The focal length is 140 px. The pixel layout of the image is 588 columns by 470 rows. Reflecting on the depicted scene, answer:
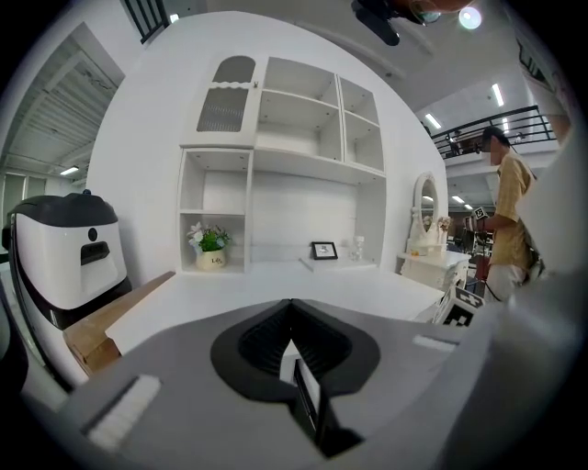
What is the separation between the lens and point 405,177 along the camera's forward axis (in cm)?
101.6

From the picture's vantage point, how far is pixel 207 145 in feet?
1.385

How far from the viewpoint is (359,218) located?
860 mm

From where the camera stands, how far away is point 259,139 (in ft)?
2.292

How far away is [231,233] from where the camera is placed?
719 mm

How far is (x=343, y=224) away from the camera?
879mm

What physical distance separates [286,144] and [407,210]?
1.189 metres

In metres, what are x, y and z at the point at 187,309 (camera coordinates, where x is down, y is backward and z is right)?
(0.192, -0.274, -0.259)

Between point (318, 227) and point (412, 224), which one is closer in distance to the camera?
point (318, 227)

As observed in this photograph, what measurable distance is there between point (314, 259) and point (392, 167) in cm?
103.2

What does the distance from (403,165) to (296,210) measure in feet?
3.760

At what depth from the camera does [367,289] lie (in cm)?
44.8

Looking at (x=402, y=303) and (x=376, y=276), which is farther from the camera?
(x=376, y=276)

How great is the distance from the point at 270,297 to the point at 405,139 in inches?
69.89

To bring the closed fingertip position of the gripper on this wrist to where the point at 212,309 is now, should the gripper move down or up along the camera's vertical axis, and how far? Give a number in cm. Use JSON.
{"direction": "down", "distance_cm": 14.0}

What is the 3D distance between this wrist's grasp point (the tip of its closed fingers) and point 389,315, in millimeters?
352

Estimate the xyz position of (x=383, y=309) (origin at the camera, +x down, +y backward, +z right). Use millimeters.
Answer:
(216, -320, 260)

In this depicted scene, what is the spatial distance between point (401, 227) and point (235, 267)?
1318 mm

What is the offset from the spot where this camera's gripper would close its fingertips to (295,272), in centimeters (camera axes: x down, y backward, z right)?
(12.2, -49.9, 1.0)

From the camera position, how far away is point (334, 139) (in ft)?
1.978

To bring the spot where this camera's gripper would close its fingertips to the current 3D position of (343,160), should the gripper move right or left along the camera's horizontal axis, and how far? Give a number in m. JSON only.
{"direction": "right", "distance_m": 0.228}

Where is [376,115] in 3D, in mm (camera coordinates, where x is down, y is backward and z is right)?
(-727, -616, 520)

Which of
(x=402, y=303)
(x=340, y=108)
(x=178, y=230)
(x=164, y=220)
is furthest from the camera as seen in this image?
(x=164, y=220)

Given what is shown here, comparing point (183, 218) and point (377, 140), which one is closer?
point (183, 218)

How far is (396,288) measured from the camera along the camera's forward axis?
0.440 m

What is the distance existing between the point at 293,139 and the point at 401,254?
1.250 m

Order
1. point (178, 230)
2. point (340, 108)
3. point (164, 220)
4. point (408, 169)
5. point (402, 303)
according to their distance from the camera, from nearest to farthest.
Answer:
point (402, 303)
point (178, 230)
point (340, 108)
point (164, 220)
point (408, 169)
